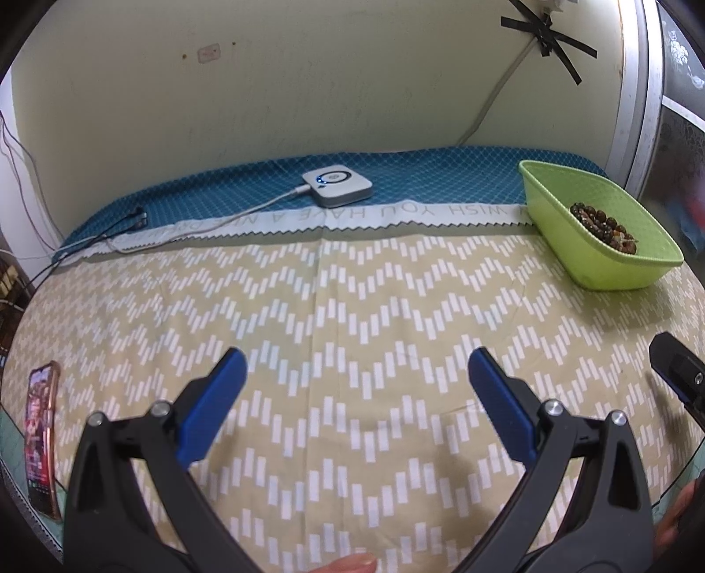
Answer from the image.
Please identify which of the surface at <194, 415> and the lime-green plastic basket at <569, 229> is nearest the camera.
surface at <194, 415>
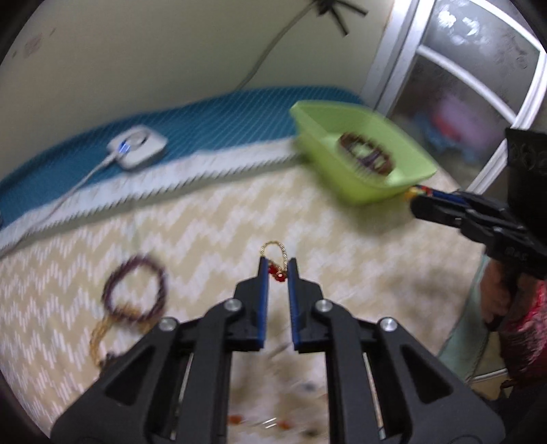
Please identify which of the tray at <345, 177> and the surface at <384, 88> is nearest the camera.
tray at <345, 177>
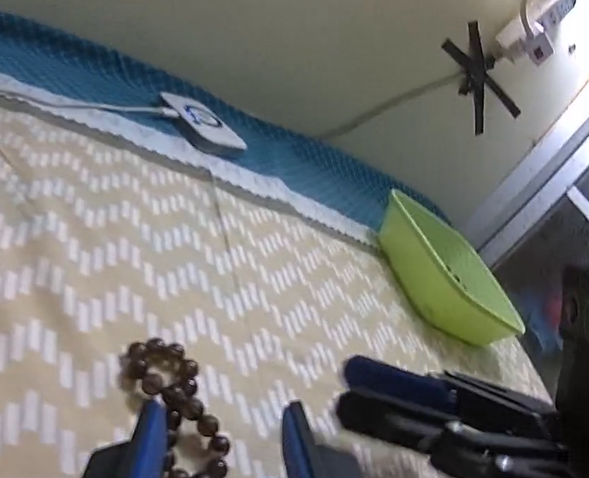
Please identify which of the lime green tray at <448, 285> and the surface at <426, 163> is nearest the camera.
lime green tray at <448, 285>
